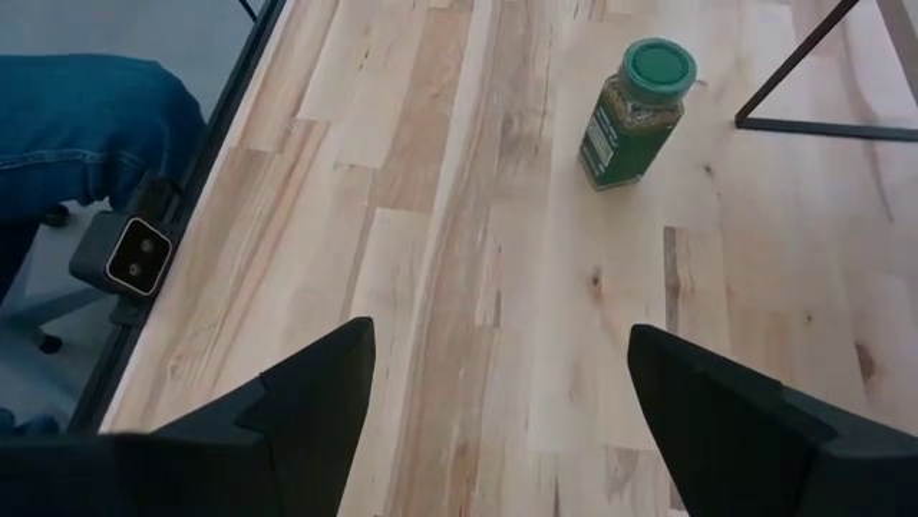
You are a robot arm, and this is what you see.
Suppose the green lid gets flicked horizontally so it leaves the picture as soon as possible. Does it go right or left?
right
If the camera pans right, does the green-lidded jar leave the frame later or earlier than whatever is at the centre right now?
later
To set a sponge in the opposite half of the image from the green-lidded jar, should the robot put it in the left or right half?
left
